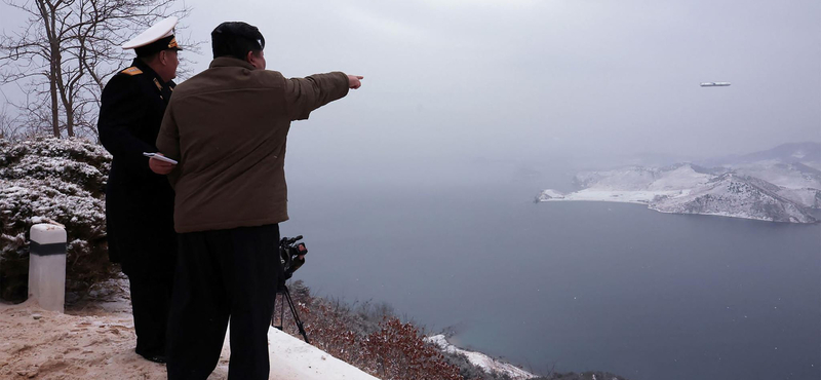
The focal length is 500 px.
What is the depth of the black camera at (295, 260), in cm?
305.1
